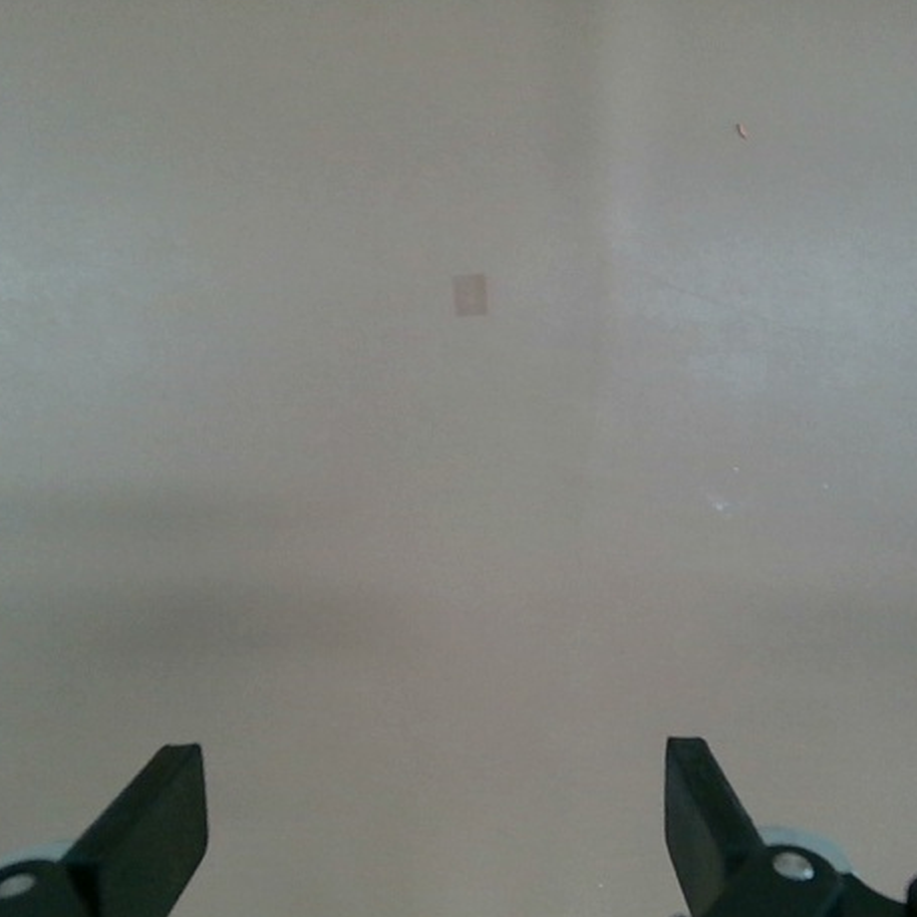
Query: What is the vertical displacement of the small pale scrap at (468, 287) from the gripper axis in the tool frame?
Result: up 6.0 inches
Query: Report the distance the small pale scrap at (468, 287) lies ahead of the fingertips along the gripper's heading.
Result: roughly 16.4 inches
